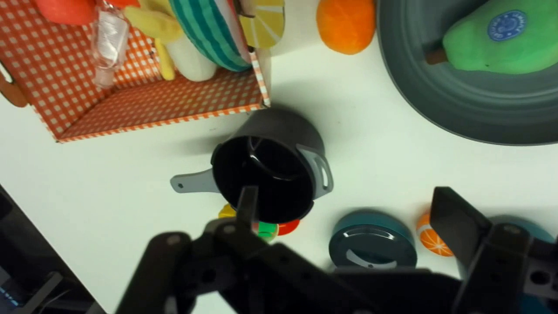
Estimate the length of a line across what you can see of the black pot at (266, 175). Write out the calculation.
Real size ~ 11.4 cm
Edges: (228, 138), (293, 219)
Size in pixels = sqrt((293 - 228)**2 + (219 - 138)**2) = 104 px
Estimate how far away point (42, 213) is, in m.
0.634
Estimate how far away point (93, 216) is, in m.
0.598
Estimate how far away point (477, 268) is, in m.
0.088
